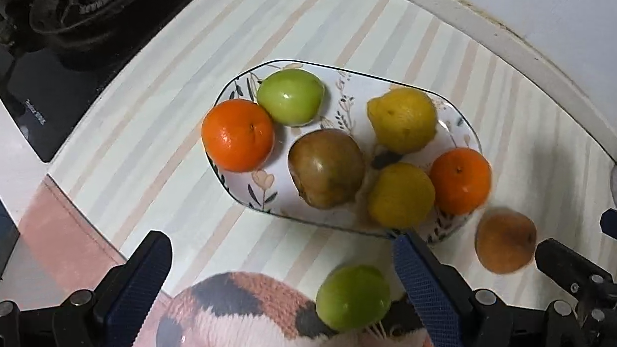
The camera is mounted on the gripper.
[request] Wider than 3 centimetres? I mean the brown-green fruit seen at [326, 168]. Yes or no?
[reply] yes
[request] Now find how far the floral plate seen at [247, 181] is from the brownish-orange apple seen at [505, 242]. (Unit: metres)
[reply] 0.248 metres
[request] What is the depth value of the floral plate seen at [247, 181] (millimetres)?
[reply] 276 millimetres
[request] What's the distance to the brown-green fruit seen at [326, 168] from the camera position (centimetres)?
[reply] 22.5 centimetres
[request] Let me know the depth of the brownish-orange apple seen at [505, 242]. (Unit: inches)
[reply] 8.4 inches
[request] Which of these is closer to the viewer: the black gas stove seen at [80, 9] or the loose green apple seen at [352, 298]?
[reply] the loose green apple
